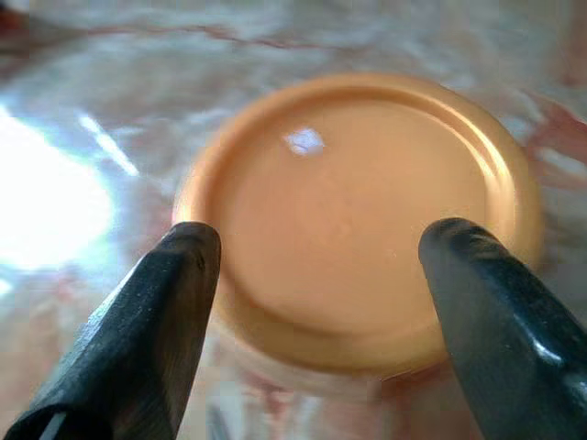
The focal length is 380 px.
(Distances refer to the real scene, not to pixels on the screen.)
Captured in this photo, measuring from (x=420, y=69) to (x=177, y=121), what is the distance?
17.7 cm

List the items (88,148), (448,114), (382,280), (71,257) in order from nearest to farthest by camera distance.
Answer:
1. (382,280)
2. (448,114)
3. (71,257)
4. (88,148)

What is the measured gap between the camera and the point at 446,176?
14.2 centimetres

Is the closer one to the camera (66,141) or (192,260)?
(192,260)

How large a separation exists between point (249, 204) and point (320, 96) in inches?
2.37

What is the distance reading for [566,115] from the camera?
214 mm

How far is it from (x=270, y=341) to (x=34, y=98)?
33.0 cm

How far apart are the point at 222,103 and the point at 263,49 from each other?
0.216 ft

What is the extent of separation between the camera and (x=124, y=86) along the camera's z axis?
30.4 centimetres

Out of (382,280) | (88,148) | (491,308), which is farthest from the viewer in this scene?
(88,148)

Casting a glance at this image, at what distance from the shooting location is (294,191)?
0.485 feet

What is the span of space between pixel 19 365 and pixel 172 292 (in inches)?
6.84

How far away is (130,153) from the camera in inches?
10.14

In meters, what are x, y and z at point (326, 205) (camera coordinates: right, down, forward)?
(0.012, -0.006, 0.143)

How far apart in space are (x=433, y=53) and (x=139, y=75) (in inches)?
9.22

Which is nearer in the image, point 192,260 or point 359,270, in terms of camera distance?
point 192,260

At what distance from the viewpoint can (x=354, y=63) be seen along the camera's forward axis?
269 mm

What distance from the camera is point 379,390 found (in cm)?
15.0

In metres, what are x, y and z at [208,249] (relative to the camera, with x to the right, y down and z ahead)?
(-0.022, 0.007, 0.095)

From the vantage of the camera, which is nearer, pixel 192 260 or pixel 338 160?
pixel 192 260

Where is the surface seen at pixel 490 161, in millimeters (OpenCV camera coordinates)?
(74, -22, 138)

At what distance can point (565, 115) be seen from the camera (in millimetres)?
214

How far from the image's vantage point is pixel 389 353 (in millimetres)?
107
